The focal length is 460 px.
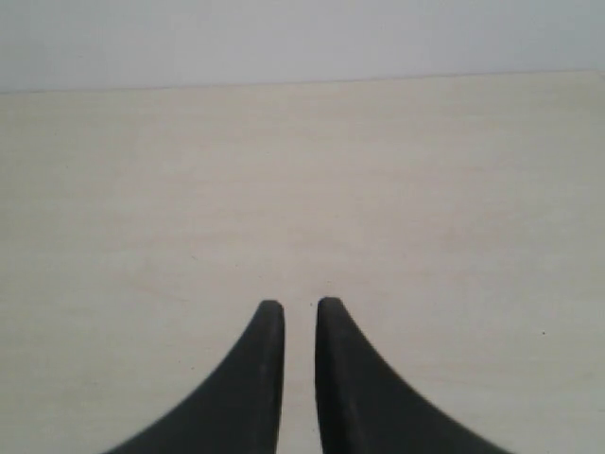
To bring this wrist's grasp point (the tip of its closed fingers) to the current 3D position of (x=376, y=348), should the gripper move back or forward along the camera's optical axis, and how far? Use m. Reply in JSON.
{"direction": "forward", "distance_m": 0.189}

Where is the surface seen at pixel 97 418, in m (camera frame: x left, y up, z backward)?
(0.121, -0.125, -0.280)

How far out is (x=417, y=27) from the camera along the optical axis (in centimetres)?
60.6

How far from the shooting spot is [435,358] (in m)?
0.301

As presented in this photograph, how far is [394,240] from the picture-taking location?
0.390 metres

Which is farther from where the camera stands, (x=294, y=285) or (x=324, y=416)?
(x=294, y=285)

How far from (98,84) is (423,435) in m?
0.709

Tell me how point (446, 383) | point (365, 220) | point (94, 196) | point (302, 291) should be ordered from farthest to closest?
point (94, 196), point (365, 220), point (302, 291), point (446, 383)

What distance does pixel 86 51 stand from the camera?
0.640 metres

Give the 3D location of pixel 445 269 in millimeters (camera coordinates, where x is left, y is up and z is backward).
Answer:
(-112, -47, -362)

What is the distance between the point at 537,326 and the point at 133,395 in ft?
0.874

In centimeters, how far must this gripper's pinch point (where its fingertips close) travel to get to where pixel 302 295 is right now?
23.0

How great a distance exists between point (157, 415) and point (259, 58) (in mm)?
485

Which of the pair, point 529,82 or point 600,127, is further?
point 529,82

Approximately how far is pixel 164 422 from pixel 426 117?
1.766 ft

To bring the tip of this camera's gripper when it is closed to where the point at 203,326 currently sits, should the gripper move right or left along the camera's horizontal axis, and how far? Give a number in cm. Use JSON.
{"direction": "left", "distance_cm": 6.8}

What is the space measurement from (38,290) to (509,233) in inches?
14.97

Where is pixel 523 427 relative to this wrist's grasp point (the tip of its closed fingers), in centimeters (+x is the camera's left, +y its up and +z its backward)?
(-12.5, -9.2, -14.4)

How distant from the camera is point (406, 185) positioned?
450 millimetres

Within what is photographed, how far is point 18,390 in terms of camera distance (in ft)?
0.976

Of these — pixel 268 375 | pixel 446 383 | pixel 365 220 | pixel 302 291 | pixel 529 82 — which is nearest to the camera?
pixel 268 375

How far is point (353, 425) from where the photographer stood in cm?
6.6

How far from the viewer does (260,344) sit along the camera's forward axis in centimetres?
9.1

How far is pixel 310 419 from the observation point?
10.78 inches

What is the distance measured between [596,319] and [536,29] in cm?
42.9

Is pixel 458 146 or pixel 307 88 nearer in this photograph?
pixel 458 146

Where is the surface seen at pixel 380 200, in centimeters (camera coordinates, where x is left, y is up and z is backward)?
(-7.4, 0.7, -43.3)
